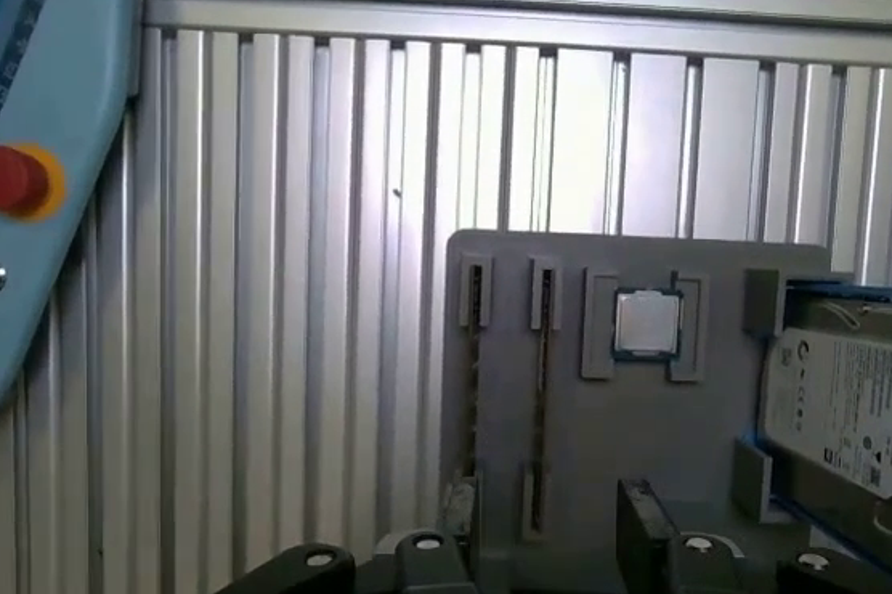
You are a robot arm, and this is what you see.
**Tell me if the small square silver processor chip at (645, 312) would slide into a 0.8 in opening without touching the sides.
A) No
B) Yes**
A

